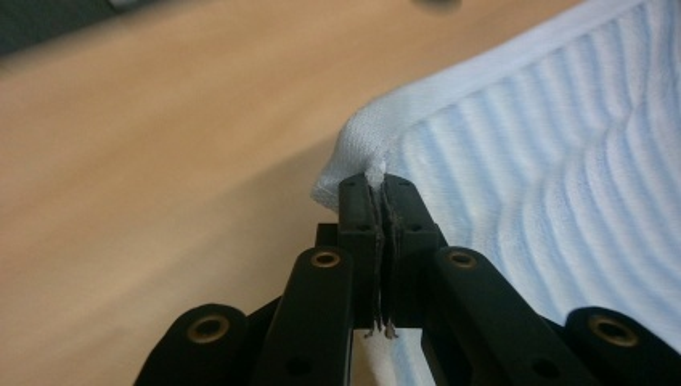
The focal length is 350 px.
Query: Next, the distance between the towel at pixel (378, 137) and the spot at pixel (235, 65).
1: 36.3 cm
2: 18.3 cm
3: 9.3 cm
Result: 2: 18.3 cm
Query: Camera distance of the towel at pixel (378, 137)?
1: 27.1 cm
2: 14.3 cm
3: 4.0 cm
4: 7.6 cm
Result: 2: 14.3 cm
Query: Which has more distance from the camera: the spot at pixel (122, 121) or the spot at pixel (171, 277)?
1: the spot at pixel (171, 277)
2: the spot at pixel (122, 121)
Result: 2: the spot at pixel (122, 121)
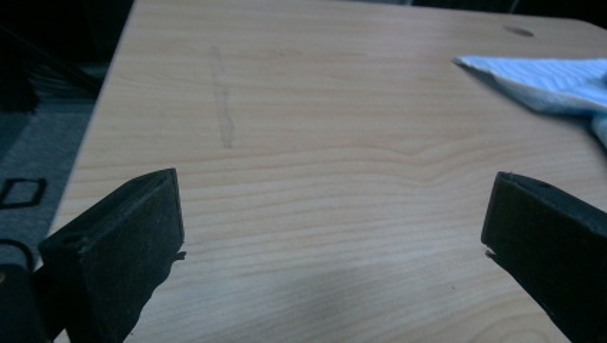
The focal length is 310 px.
Query: Next, the distance between the spot at pixel (503, 145) and the spot at pixel (271, 200).
1: 18.8 cm
2: 7.8 cm
3: 12.1 cm
Result: 1: 18.8 cm
Query: Camera distance of the spot at pixel (327, 20)?
1: 39.0 cm
2: 8.6 cm
3: 18.3 cm
4: 83.0 cm
Result: 1: 39.0 cm
Query: Which has more distance from the camera: the spot at pixel (467, 225) or the spot at pixel (278, 123)?
1: the spot at pixel (467, 225)
2: the spot at pixel (278, 123)
Result: 2: the spot at pixel (278, 123)
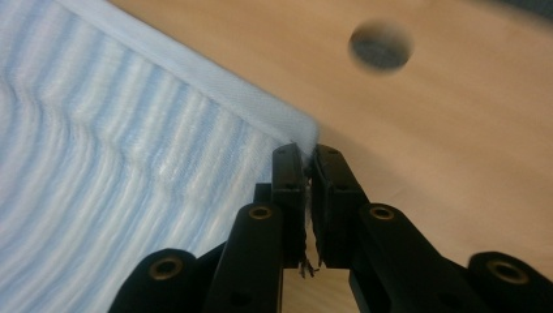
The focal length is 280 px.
Query: Next, the distance between the spot at pixel (399, 251) and the spot at pixel (298, 68).
1: 9.8 cm
2: 20.9 cm
Result: 2: 20.9 cm
Query: Camera distance of the spot at pixel (523, 188)?
1: 21.0 cm
2: 36.1 cm
Result: 1: 21.0 cm
Query: Which has more distance from the camera: the spot at pixel (399, 251) or the spot at pixel (527, 221)?
1: the spot at pixel (399, 251)
2: the spot at pixel (527, 221)
Result: 2: the spot at pixel (527, 221)
